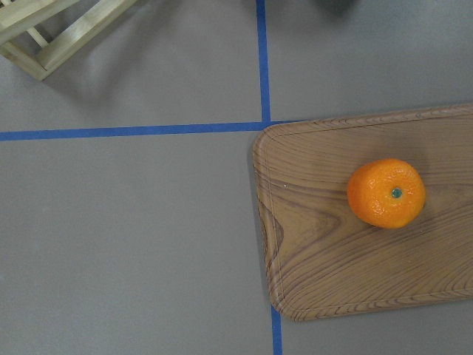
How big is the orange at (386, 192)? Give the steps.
Real span ≈ 6.8 cm
Edge pixels: (386, 159), (386, 228)
Span in pixels = 228 − 159 = 69 px
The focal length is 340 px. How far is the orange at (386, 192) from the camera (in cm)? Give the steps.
Depth = focal length × real span ÷ span in pixels = 340 × 6.8 ÷ 69 = 33.5 cm
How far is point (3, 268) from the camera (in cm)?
37.9
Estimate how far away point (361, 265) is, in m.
0.374
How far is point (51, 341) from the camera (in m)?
0.376
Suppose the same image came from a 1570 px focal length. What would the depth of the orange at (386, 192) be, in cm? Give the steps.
Depth = focal length × real span ÷ span in pixels = 1570 × 6.8 ÷ 69 = 154.7 cm
